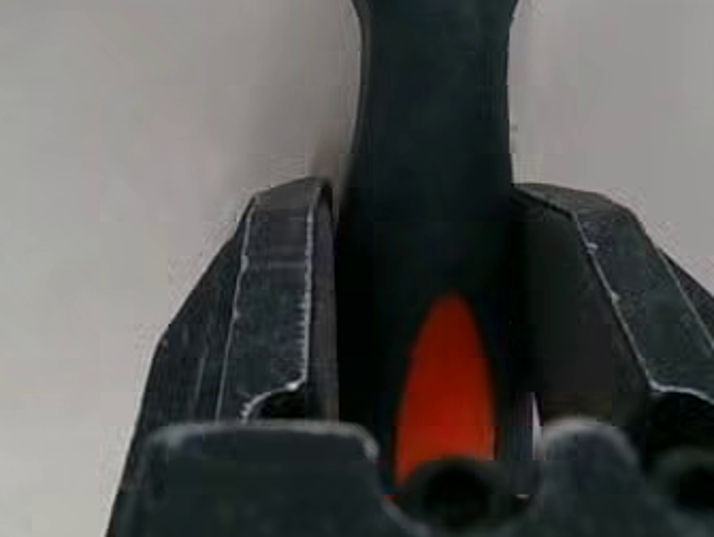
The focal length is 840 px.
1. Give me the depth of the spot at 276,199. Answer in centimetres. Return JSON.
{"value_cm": 9.4}
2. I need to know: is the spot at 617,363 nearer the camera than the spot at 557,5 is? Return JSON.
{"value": true}
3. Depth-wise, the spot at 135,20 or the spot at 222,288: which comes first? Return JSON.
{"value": "spot at 222,288"}
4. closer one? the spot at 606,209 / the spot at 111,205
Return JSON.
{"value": "spot at 606,209"}
